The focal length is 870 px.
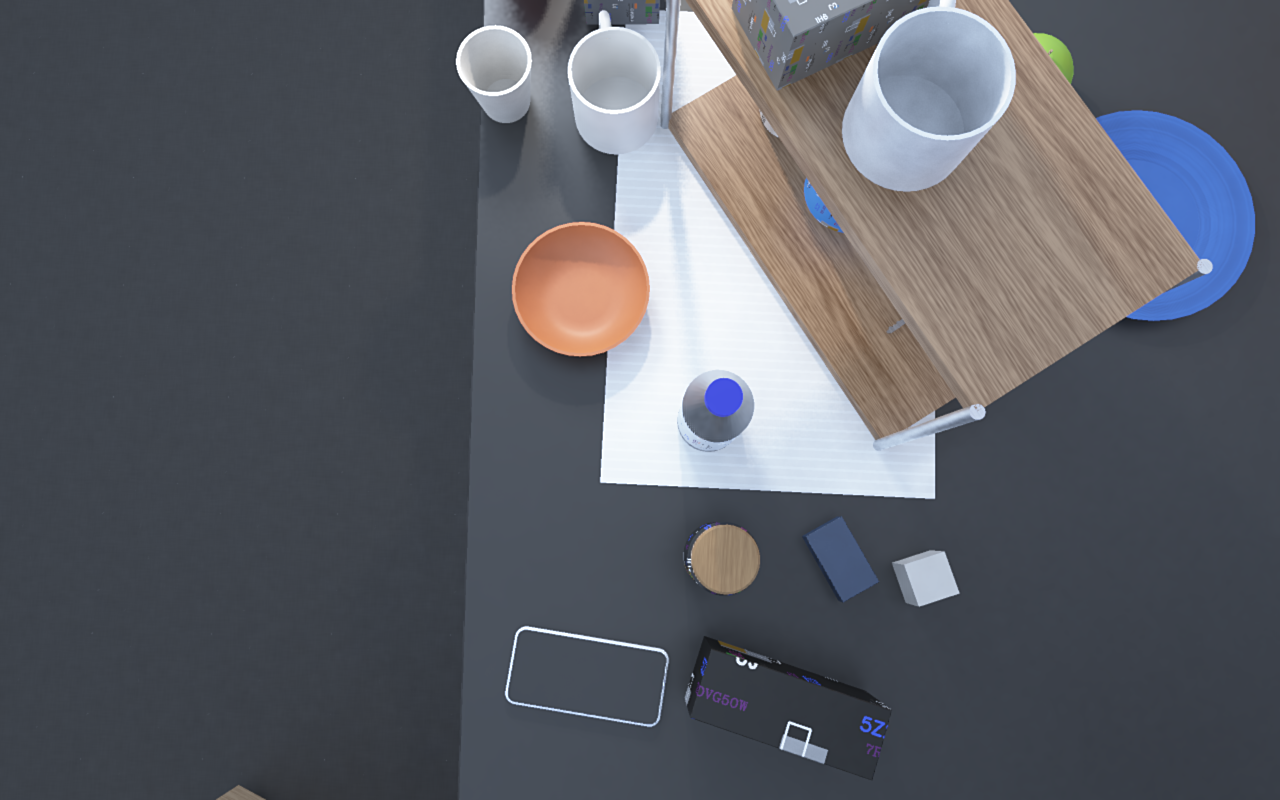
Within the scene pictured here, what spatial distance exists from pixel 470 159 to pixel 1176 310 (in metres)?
1.169

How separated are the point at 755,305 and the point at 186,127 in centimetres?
126.2

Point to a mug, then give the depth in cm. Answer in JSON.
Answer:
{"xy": [930, 92], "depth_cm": 63.7}

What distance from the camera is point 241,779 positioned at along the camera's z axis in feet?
4.734

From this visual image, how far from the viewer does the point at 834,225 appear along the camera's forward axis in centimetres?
85.3

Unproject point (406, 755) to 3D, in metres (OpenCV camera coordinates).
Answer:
(-0.387, 0.590, 1.448)

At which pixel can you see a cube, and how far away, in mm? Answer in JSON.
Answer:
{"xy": [925, 578], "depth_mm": 802}

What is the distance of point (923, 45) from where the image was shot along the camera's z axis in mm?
599

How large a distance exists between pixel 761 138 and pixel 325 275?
3.173 feet

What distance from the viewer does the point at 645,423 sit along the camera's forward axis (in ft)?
2.826

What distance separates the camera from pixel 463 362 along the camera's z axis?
1.543 metres

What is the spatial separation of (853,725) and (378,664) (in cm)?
97.5

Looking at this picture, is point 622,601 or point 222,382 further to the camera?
point 222,382

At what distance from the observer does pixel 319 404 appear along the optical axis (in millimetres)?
1532

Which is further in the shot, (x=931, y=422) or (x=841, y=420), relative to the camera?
(x=841, y=420)

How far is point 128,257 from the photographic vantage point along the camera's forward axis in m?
1.569

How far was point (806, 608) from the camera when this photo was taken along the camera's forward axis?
2.745 feet

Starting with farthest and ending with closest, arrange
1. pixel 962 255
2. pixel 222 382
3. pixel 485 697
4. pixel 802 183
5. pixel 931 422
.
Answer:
pixel 222 382, pixel 802 183, pixel 485 697, pixel 931 422, pixel 962 255

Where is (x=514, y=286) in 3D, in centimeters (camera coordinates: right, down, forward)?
(-12.2, -11.0, 84.9)
